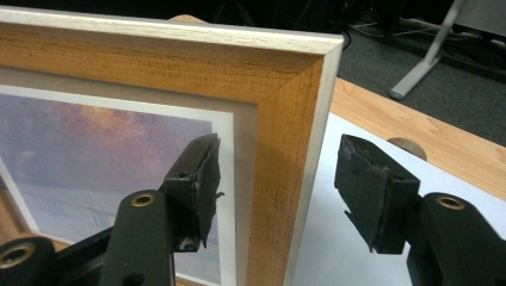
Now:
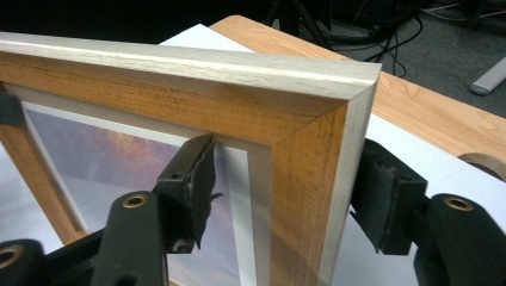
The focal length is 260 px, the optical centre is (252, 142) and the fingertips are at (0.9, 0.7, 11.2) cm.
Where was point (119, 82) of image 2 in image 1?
[108, 51]
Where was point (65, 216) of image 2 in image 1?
[6, 215]
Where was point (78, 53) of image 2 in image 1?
[66, 19]
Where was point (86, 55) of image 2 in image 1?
[76, 21]
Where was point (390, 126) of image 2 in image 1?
[334, 117]
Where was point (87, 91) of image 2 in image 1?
[65, 62]
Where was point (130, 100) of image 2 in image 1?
[118, 69]
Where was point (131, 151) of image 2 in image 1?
[109, 126]
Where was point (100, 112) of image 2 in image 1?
[76, 86]
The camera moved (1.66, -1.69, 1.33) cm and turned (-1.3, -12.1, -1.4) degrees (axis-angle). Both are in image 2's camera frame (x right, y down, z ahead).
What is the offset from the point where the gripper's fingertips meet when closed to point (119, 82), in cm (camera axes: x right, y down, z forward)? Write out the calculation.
In image 1: (108, 51)
Lens distortion: small
Without the rotation = (108, 51) rotated by (1.3, 12.1, 1.4) degrees = (174, 50)
Disparity in x = 174 - 119 = 55 px
Pixels from centre = 174 - 252 = -78 px
Depth = (focal length · move right - pixels from centre · move ahead) / disparity = (260 · 1.66 - (-78) · 1.33) / 55 = (431.6 - (-103.74)) / 55 = 535.34 / 55 = 9.7 cm
Right of the camera = (x - centre x) · depth / focal length = (119 - 252) · 9.7 / 260 = -5.0 cm
Down from the camera = (y - centre y) · depth / focal length = (82 - 142) · 9.7 / 260 = -2.2 cm
Offset = (right, down, depth) - fingertips = (-5.0, -2.2, 9.7) - (0.9, 0.7, 11.2) = (-5.9, -2.9, -1.5) cm
Would closing now pinch that exact spot? no
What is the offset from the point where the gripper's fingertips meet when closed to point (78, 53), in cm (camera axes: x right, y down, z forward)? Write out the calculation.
In image 1: (66, 19)
Lens distortion: small
Without the rotation = (66, 19) rotated by (1.3, 12.1, 1.4) degrees = (140, 23)
Disparity in x = 140 - 78 = 62 px
Pixels from centre = 140 - 252 = -112 px
Depth = (focal length · move right - pixels from centre · move ahead) / disparity = (260 · 1.66 - (-112) · 1.33) / 62 = (431.6 - (-148.96)) / 62 = 580.56 / 62 = 9.4 cm
Right of the camera = (x - centre x) · depth / focal length = (78 - 252) · 9.4 / 260 = -6.3 cm
Down from the camera = (y - centre y) · depth / focal length = (53 - 142) · 9.4 / 260 = -3.2 cm
Offset = (right, down, depth) - fingertips = (-6.3, -3.2, 9.4) - (0.9, 0.7, 11.2) = (-7.2, -3.9, -1.8) cm
Would closing now pinch that exact spot? no
